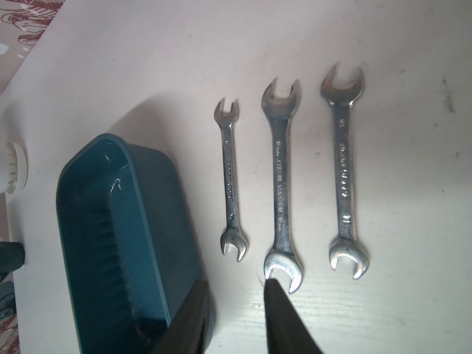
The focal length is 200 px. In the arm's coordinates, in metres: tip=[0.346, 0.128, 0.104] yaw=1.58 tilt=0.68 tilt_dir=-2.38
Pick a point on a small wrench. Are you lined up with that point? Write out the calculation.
Small wrench: at (232, 237)
Going straight down, the gripper lands at: (283, 239)
Error right in the picture ≈ -0.052 m
Error up in the picture ≈ -0.006 m
Picture right, in the arm's axes = (cos(yaw), sin(yaw)) = (cos(1.58), sin(1.58)) = (-0.009, 1.000)
Picture up, in the arm's axes = (-sin(yaw), cos(yaw)) = (-1.000, -0.009)
Move = error right * picture right + error up * picture up = -0.052 * (-0.009, 1.000) + (-0.006) * (-1.000, -0.009) = (0.006, -0.052) m
Target = tip + move = (0.346, 0.128) + (0.006, -0.052) = (0.352, 0.076) m
Length of the move = sqrt(0.006^2 + (-0.052)^2) = 0.052 m
Lined up (within 0.02 m)? 0.052 >= 0.02, so no
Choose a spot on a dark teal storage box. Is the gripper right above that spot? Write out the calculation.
Dark teal storage box: at (133, 268)
Going straight down, the gripper lands at: (283, 239)
Error right in the picture ≈ -0.200 m
Error up in the picture ≈ -0.064 m
Picture right, in the arm's axes = (cos(yaw), sin(yaw)) = (cos(1.58), sin(1.58)) = (-0.009, 1.000)
Picture up, in the arm's axes = (-sin(yaw), cos(yaw)) = (-1.000, -0.009)
Move = error right * picture right + error up * picture up = -0.200 * (-0.009, 1.000) + (-0.064) * (-1.000, -0.009) = (0.066, -0.199) m
Target = tip + move = (0.346, 0.128) + (0.066, -0.199) = (0.412, -0.071) m
Length of the move = sqrt(0.066^2 + (-0.199)^2) = 0.210 m
Lined up (within 0.02 m)? 0.210 >= 0.02, so no
